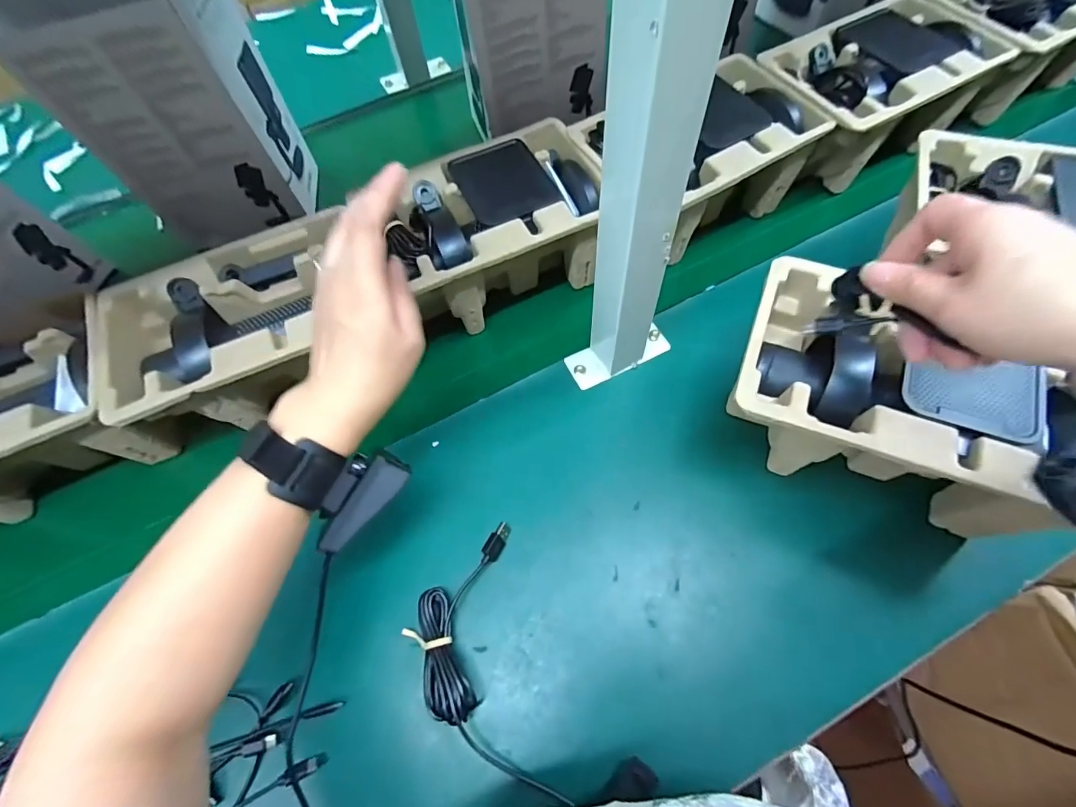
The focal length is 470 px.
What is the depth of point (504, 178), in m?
0.44
